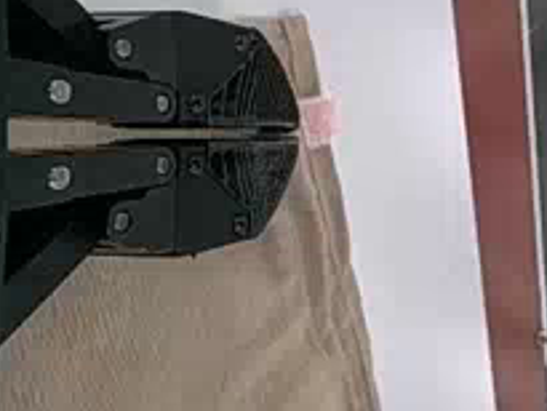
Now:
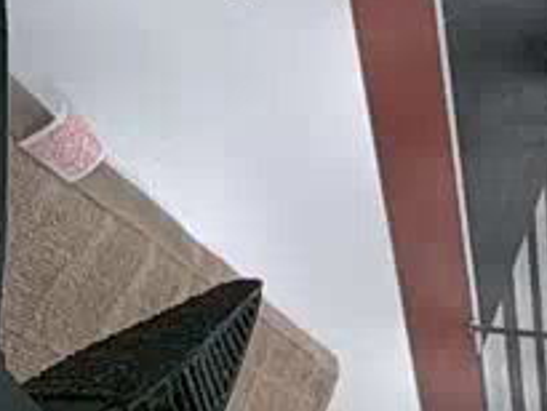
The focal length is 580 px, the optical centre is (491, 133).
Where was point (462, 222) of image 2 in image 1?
[537, 233]
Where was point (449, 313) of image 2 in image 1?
[519, 324]
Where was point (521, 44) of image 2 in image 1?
out of view
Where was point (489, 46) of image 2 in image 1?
out of view
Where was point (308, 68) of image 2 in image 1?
[421, 133]
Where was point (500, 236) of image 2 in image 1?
out of view
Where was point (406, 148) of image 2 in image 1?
[486, 157]
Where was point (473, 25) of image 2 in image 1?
out of view
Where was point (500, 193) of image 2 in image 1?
out of view
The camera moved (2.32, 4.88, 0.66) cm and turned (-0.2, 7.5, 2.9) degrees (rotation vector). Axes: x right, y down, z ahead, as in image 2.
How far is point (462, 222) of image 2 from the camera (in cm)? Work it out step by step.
Match in image 1: (537, 233)
Lens distortion: small
Without the rotation = (537, 233) rotated by (0.2, -7.5, -2.9) degrees = (466, 230)
Parallax in y = 230 − 222 = 8 px, too small to triangulate
Depth by eye ≈ 347.1 cm
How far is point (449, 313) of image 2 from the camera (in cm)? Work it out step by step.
Match in image 1: (519, 324)
Lens distortion: small
Without the rotation = (519, 324) rotated by (0.2, -7.5, -2.9) degrees = (453, 322)
Parallax in y = 322 − 313 = 9 px, too small to triangulate
Depth by eye ≈ 328.2 cm
